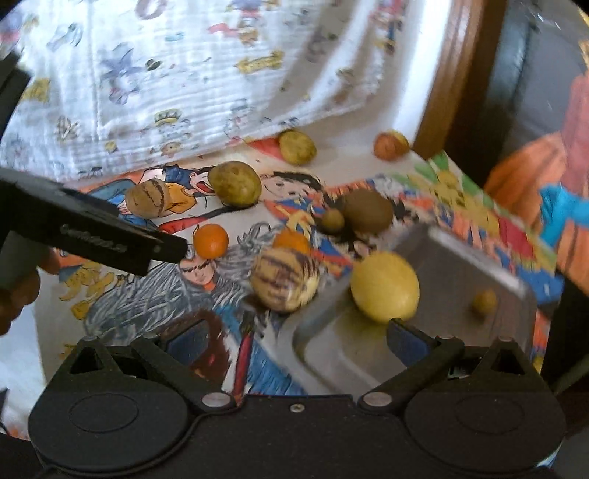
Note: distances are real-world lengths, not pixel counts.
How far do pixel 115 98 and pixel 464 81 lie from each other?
65.9cm

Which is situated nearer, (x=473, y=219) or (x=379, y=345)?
(x=379, y=345)

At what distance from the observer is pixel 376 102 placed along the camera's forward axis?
0.534 m

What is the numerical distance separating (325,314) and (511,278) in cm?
27.5

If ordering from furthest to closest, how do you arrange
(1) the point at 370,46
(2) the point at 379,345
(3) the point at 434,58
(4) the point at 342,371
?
(3) the point at 434,58, (1) the point at 370,46, (2) the point at 379,345, (4) the point at 342,371

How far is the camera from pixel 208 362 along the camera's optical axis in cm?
17.0

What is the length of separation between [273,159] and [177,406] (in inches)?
17.17

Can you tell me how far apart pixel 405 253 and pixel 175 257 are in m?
0.256

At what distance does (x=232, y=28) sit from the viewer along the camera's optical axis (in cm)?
24.8

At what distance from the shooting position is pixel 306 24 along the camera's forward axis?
0.290 meters

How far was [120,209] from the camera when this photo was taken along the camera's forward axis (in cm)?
27.5

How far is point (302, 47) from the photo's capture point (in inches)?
12.57

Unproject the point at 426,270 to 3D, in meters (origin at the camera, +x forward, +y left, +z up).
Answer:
(0.295, -0.150, -0.019)

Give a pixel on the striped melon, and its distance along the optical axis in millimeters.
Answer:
[284, 279], 194 millimeters

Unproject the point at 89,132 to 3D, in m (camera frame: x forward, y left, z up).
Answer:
(0.228, 0.241, 0.141)

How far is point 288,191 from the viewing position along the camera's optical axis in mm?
376

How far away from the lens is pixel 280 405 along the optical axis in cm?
5.5

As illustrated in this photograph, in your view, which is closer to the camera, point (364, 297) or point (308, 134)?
point (364, 297)

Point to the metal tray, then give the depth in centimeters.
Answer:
(434,258), 31.6 centimeters

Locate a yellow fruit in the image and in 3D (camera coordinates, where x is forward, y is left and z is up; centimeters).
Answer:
[385, 286], at (20.8, -6.9, -2.5)
